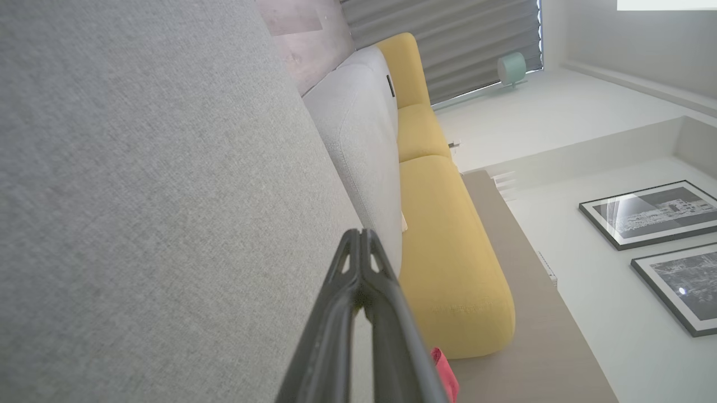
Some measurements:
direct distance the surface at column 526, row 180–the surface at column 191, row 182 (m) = 2.27
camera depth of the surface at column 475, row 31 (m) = 3.08
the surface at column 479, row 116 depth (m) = 2.75
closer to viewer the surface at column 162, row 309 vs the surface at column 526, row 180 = surface at column 162, row 309
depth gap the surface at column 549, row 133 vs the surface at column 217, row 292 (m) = 1.86
